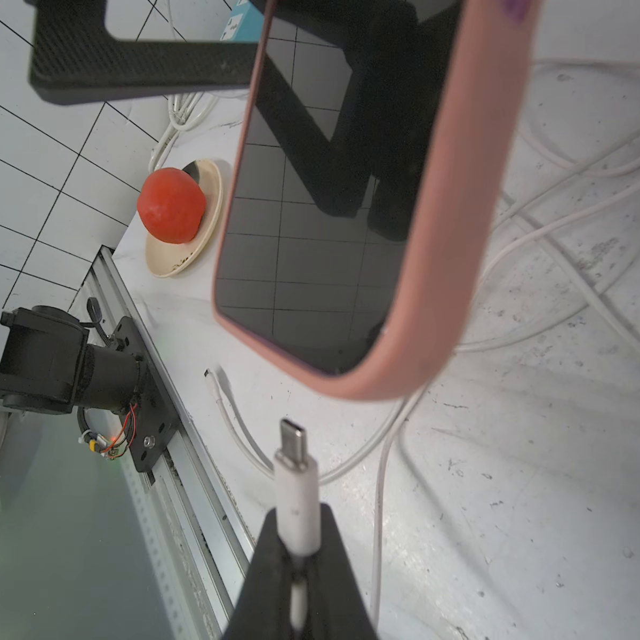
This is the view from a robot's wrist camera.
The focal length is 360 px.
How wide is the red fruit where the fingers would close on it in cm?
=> Best guess: 7.0cm.
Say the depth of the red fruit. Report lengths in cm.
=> Depth: 39.9cm.
